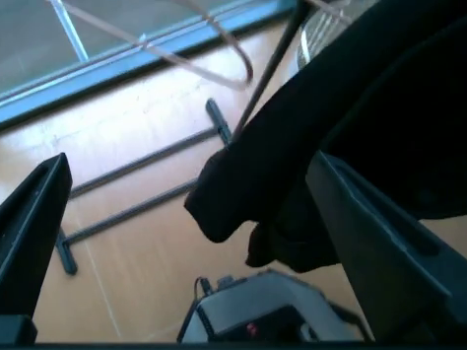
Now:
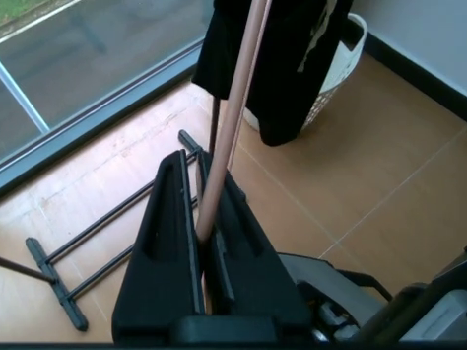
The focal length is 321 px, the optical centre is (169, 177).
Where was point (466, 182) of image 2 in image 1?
out of view
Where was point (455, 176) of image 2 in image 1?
out of view
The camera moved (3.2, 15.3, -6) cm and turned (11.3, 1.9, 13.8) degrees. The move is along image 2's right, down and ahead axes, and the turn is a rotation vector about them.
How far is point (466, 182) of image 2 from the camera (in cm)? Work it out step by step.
Match in image 1: out of view, so can't triangulate
Estimated depth ≈ 146.9 cm
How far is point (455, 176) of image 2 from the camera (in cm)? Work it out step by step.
Match in image 1: out of view, so can't triangulate
Estimated depth ≈ 148.2 cm
